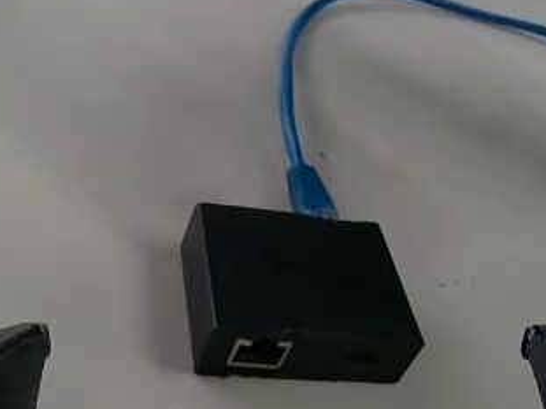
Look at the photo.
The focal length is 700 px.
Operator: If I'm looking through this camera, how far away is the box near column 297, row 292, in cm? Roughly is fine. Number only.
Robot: 17
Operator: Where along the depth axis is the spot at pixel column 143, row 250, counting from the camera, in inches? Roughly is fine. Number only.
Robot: 7
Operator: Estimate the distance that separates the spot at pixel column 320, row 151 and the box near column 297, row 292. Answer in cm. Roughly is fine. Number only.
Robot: 8
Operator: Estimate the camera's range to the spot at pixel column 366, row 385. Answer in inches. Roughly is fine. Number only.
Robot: 7
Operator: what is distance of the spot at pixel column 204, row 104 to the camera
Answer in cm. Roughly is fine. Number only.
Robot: 24
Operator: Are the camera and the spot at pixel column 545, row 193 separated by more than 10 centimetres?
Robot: Yes
